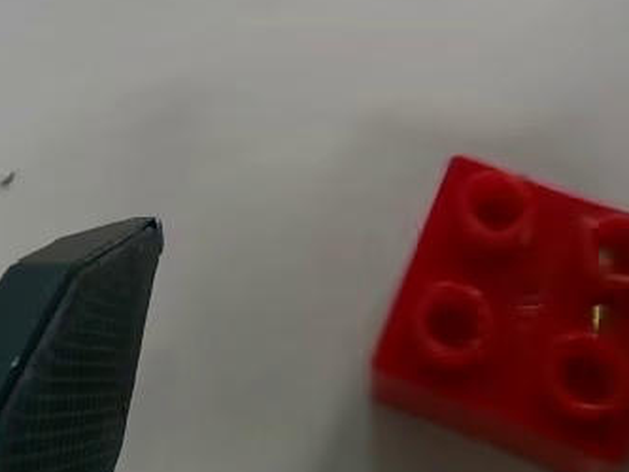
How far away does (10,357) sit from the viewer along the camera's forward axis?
66mm

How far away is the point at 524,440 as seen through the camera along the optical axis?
92mm

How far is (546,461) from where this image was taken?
0.097 metres

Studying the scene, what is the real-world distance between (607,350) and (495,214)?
0.023m

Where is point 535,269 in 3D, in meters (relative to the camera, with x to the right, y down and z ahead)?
(0.028, 0.004, 0.093)

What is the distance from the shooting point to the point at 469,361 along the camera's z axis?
88 millimetres

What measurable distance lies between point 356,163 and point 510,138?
0.026 metres

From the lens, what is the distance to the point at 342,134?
0.411 ft

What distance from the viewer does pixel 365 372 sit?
0.109 meters

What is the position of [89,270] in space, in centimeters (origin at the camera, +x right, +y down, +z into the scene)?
(-2.3, 0.4, 7.8)

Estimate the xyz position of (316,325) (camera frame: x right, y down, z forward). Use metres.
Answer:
(0.000, 0.013, 0.112)

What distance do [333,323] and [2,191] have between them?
0.062m

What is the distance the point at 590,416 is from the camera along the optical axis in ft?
0.277

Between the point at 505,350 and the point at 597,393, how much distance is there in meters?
0.012

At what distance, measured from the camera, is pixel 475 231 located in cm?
9.5

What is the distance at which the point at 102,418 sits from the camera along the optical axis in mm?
81

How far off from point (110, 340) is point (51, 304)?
0.013 metres
